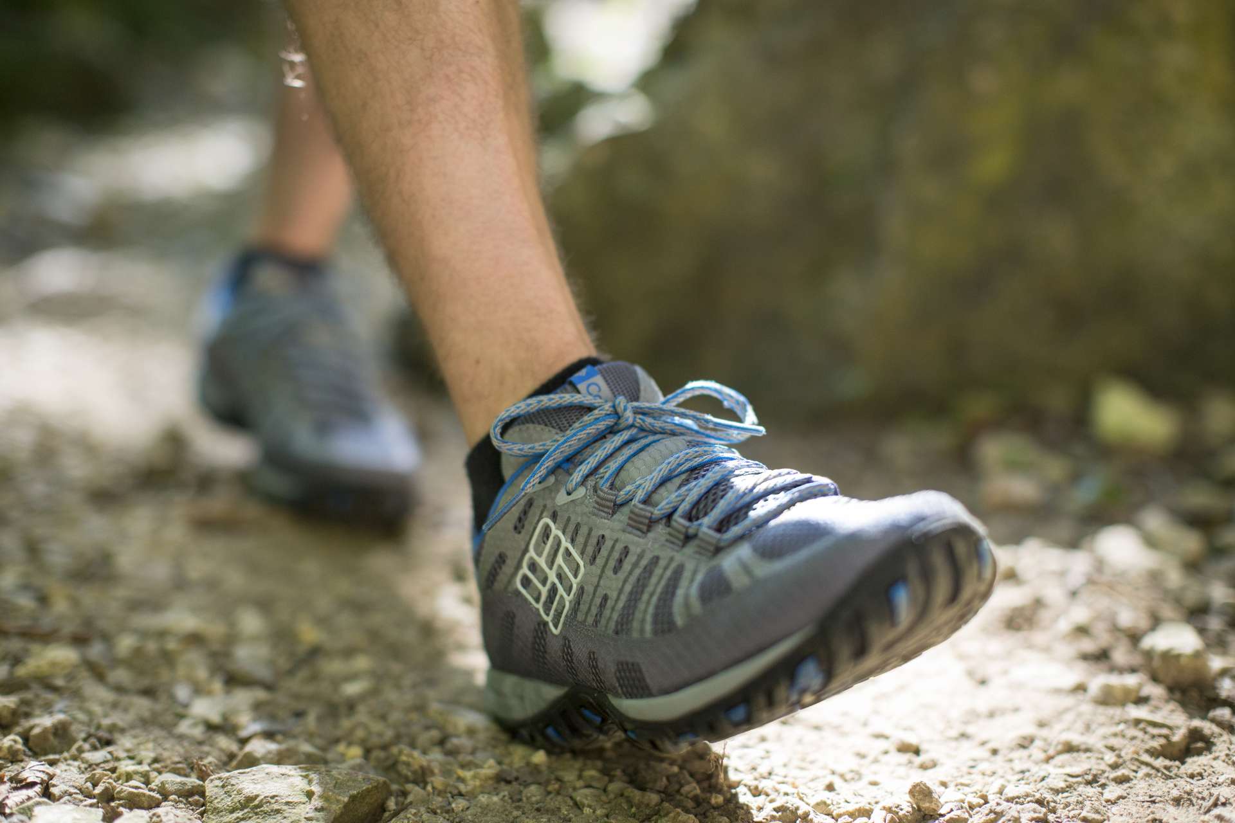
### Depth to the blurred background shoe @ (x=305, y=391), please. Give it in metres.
0.931

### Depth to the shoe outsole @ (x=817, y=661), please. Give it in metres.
0.486

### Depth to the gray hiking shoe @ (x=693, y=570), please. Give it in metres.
0.532

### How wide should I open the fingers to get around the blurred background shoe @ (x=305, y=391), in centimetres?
12.7

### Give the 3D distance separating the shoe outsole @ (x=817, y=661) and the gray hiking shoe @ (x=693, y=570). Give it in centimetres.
7.4

